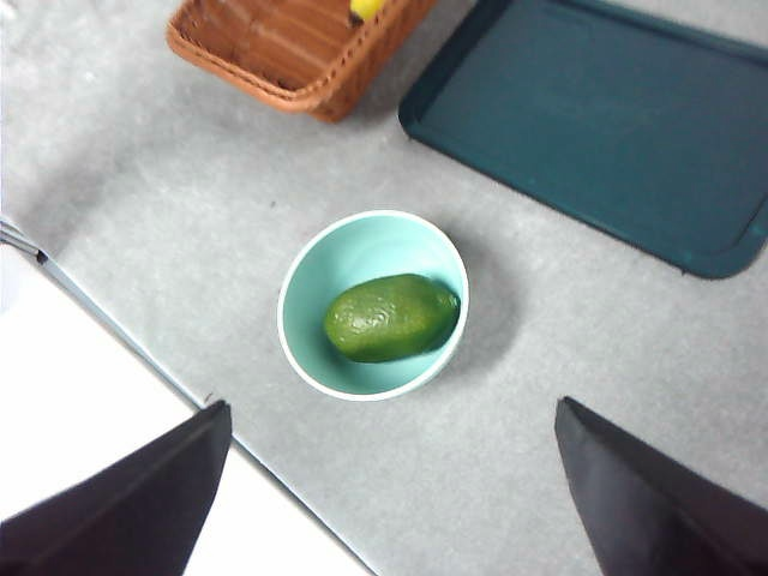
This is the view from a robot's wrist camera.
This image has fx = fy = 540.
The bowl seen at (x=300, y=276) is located 23.4 centimetres from the end effector's fingertips.
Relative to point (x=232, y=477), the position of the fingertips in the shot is higher.
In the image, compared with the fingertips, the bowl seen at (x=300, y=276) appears higher.
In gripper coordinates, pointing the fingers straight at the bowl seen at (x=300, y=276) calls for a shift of 6.0 centimetres to the left and 4.7 centimetres down.
